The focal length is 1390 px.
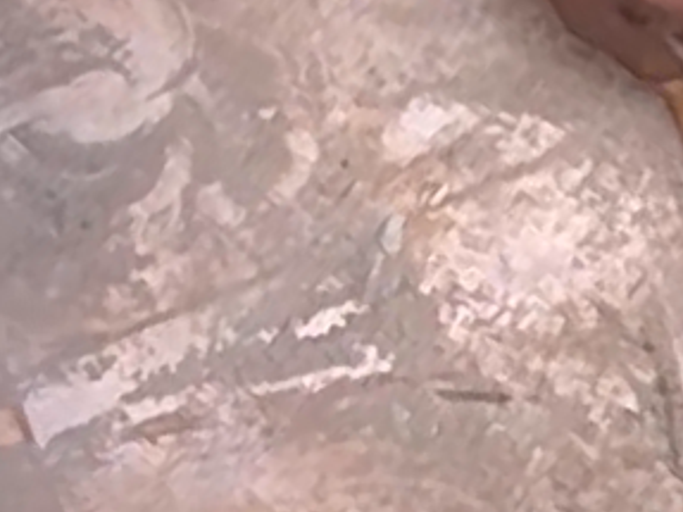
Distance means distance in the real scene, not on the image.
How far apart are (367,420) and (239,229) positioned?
104mm

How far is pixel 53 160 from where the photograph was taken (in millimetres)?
641

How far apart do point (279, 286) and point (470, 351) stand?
9.1 cm

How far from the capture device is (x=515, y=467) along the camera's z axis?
2.089 feet

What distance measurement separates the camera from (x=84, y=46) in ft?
2.134

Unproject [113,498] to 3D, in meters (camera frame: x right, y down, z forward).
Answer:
(-0.102, 0.108, 0.617)

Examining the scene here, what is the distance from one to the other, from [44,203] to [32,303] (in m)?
0.047

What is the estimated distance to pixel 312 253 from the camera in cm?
64.5

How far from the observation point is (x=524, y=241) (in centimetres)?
65.4

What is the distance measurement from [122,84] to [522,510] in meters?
0.266

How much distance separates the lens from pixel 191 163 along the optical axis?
2.119 ft

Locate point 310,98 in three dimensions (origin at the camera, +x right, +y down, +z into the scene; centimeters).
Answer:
(-1.5, -7.4, 65.6)

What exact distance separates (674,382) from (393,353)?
12.6cm

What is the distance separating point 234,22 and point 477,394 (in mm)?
206

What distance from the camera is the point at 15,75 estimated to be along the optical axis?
64.5 centimetres

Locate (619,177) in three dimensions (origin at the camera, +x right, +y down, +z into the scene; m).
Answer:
(0.128, -0.037, 0.659)

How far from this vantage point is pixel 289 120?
25.71 inches

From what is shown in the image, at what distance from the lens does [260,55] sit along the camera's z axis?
656 millimetres
